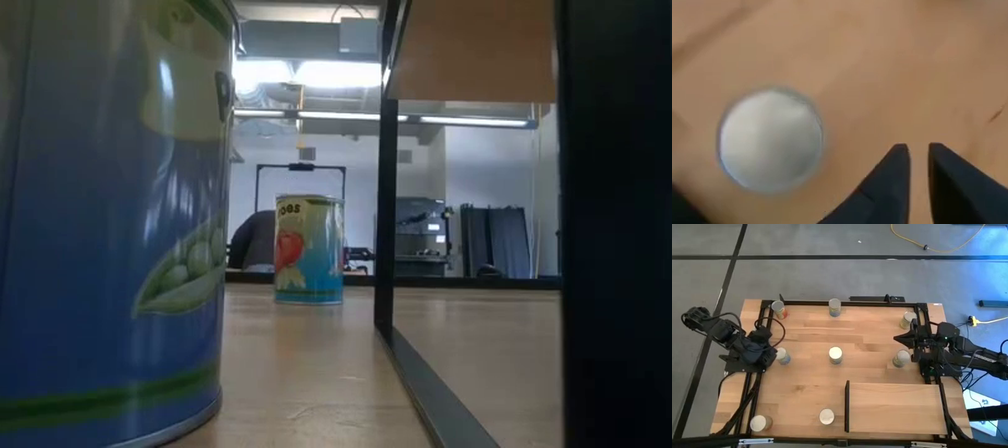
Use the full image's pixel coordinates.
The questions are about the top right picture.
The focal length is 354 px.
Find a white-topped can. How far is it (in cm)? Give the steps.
Location: (770, 140)
Edge pixels: (718, 140), (824, 140)
Apparent span = 824 − 718 = 106 px
Physical span ≈ 6.6 cm
Distance = focal length × physical span / apparent span = 354 × 6.6 / 106 = 22.0 cm
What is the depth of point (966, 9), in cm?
38.8
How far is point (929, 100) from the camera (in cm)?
36.5
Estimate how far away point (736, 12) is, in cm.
31.9
